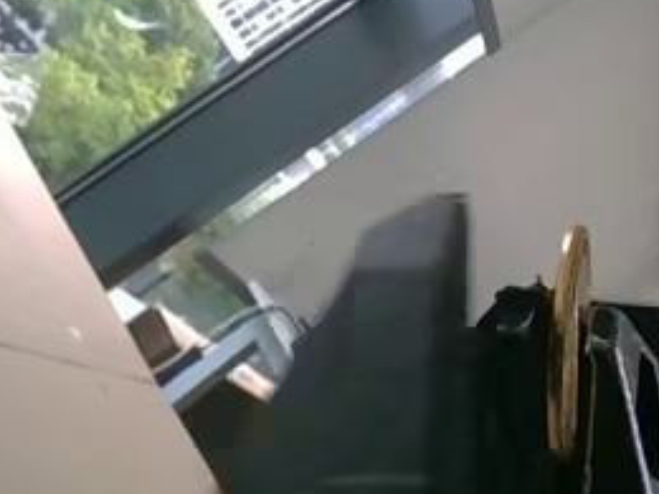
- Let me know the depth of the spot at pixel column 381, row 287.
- Its depth is about 7.8 centimeters.
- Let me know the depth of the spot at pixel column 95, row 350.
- Its depth is about 68.3 centimeters.
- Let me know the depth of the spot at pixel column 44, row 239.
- Its depth is about 72.9 centimeters.
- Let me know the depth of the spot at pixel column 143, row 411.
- Its depth is about 68.2 centimeters.
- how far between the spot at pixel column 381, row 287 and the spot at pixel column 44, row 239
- It's about 68.0 centimeters.
